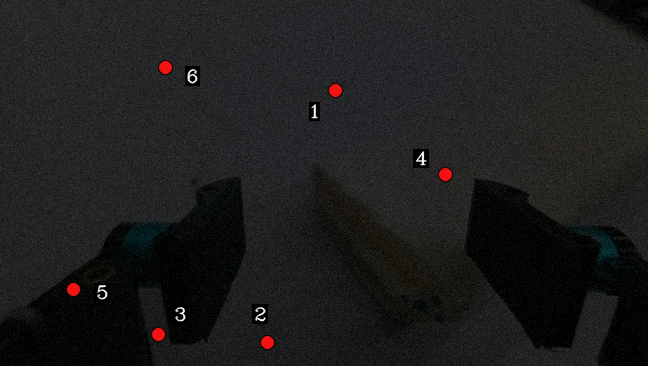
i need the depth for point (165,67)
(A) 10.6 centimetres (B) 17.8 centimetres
B

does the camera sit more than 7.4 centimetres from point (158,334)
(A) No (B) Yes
B

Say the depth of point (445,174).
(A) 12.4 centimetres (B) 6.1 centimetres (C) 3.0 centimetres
A

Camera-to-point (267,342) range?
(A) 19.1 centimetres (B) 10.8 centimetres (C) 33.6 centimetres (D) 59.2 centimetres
B

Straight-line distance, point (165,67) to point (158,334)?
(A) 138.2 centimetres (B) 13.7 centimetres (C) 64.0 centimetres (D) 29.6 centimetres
B

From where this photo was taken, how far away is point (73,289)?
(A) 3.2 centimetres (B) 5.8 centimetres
B

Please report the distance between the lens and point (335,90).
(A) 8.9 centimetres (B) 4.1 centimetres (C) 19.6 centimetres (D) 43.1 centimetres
C

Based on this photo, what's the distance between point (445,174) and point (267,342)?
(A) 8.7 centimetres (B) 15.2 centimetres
A

